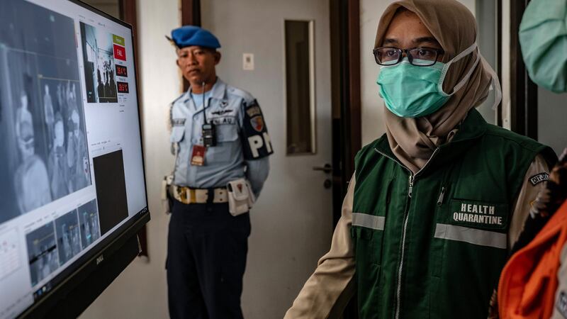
farther object (the eyeglasses near (410, 53) | the handheld radio near (208, 127)): the handheld radio
farther object (the surgical face mask near (419, 86) | the surface at (212, 184)): the surface at (212, 184)
farther object (the surface at (443, 1) | the surface at (309, 66)): the surface at (309, 66)
the surface at (470, 127) depth (from camera): 1.29 m
